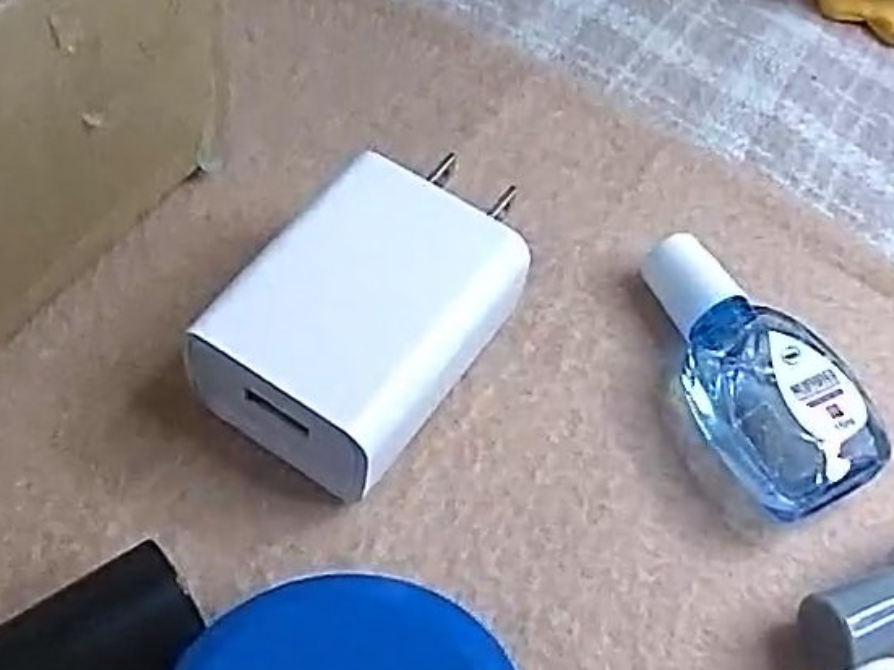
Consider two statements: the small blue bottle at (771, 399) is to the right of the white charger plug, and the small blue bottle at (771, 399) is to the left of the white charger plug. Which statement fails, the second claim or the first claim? the second claim
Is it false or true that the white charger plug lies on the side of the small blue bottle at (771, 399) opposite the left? false
